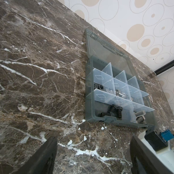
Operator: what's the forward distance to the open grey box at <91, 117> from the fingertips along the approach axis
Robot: About 11.2 cm, forward only.
